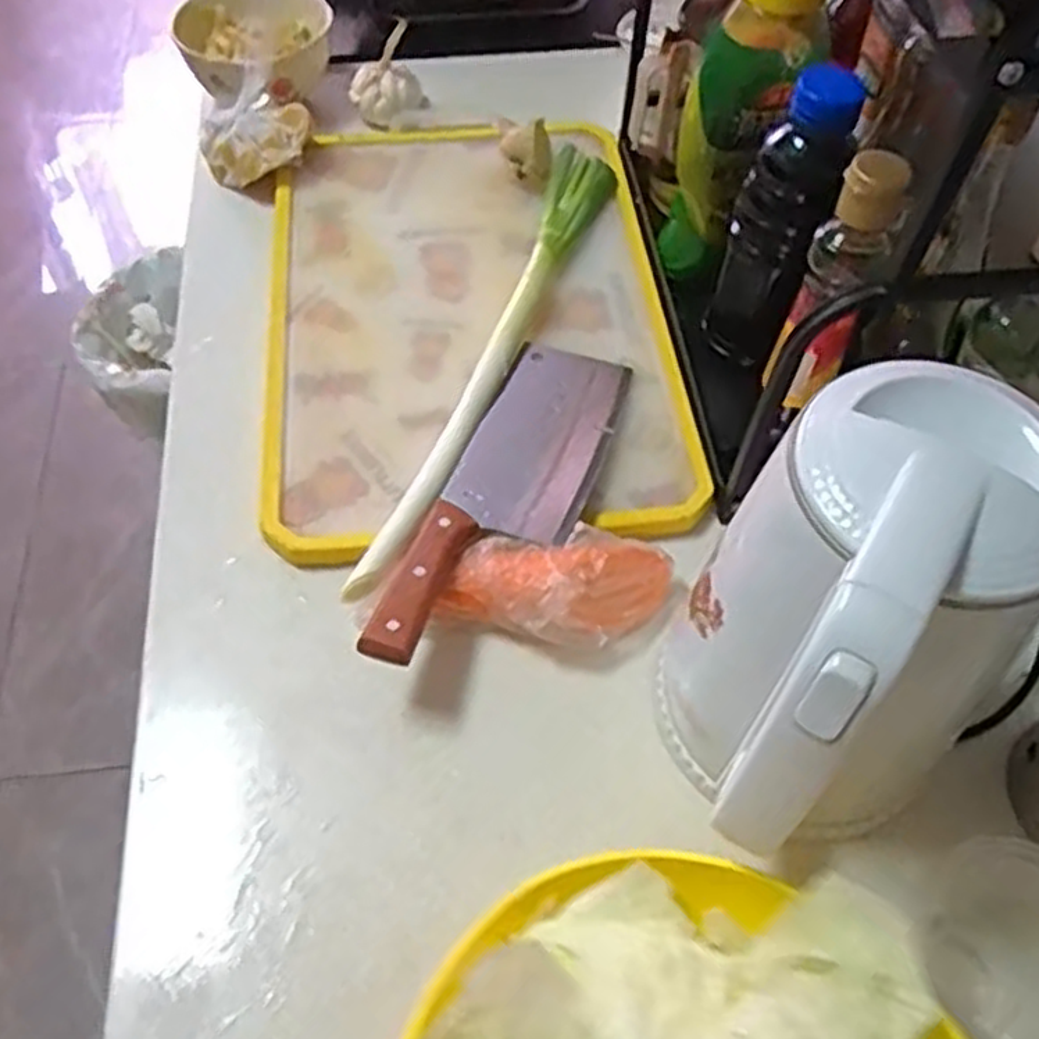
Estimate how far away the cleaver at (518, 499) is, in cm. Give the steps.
Edges: (587, 356), (406, 665)
Actual size ≈ 22.6 cm
Size in pixels = √((587 − 406)² + (665 − 356)²) = 358 px
Focal length ≈ 920 px
Distance from the camera = focal length × actual size / size in pixels = 920 × 22.6 / 358 = 58.1 cm
